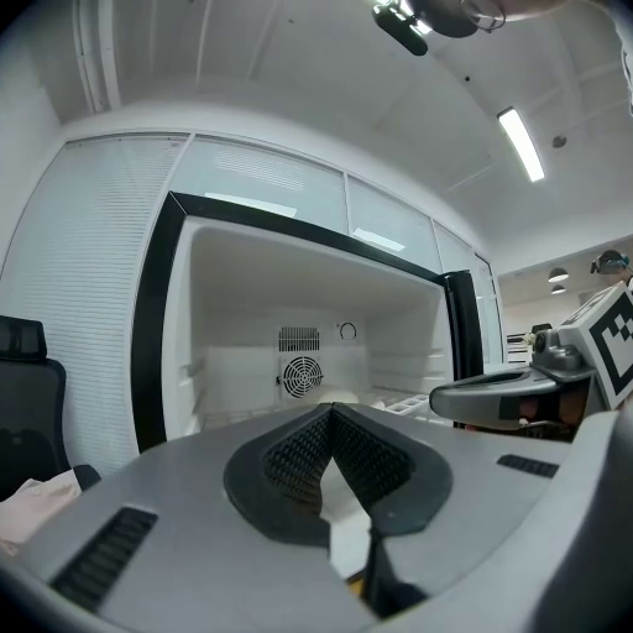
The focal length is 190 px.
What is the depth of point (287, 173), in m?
0.962
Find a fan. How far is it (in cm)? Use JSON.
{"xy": [302, 372], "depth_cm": 33.4}
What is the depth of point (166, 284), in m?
0.096
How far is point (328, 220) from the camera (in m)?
1.030
